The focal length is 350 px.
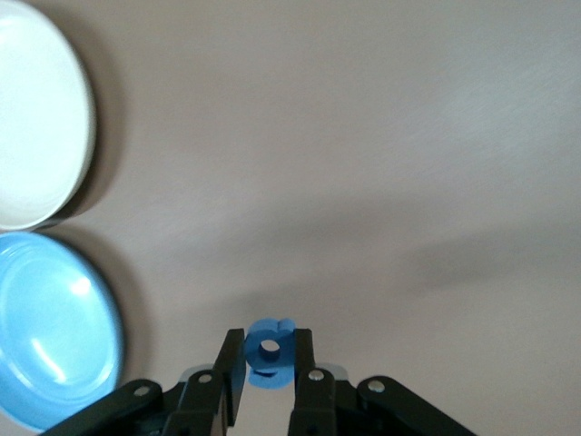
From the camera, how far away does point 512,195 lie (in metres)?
0.221

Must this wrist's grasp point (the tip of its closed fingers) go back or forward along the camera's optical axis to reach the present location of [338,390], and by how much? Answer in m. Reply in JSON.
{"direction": "back", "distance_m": 0.047}

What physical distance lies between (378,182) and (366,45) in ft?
0.302

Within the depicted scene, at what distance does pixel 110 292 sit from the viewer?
322mm

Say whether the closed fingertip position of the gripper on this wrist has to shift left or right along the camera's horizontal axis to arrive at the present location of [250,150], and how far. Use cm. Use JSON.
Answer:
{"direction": "left", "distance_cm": 2.2}

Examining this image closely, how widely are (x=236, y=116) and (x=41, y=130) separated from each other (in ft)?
0.642

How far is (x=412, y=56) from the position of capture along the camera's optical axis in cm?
22.9

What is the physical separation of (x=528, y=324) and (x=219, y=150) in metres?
0.249

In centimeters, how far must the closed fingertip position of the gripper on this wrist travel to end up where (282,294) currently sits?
11.0

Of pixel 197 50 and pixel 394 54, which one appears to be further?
pixel 197 50

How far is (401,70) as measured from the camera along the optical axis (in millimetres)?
231

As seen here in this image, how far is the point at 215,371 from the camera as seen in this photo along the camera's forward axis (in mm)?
120

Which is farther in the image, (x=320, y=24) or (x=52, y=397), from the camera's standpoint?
(x=52, y=397)

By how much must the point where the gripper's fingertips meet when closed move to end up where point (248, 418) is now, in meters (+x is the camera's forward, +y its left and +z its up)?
(0.132, 0.027, -0.109)

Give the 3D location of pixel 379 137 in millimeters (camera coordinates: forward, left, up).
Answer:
(240, -59, 56)

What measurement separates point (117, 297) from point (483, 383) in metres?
0.306

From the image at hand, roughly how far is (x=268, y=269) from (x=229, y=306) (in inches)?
1.91

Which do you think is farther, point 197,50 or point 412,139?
point 197,50

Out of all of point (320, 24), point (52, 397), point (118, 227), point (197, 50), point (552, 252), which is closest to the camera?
point (552, 252)

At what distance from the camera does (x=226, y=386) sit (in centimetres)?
12.2

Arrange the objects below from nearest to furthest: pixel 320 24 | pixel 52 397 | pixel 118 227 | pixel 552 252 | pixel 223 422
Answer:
pixel 223 422 < pixel 552 252 < pixel 320 24 < pixel 118 227 < pixel 52 397

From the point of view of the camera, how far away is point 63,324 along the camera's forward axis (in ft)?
1.109

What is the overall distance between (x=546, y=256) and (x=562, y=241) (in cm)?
1.3

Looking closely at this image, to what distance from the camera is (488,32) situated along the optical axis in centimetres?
21.5

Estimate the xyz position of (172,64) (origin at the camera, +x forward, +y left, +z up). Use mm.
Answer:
(279, 96, 124)

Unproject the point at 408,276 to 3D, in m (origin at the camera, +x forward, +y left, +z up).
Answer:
(0.245, -0.081, -0.040)

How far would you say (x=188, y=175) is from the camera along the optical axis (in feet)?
0.937
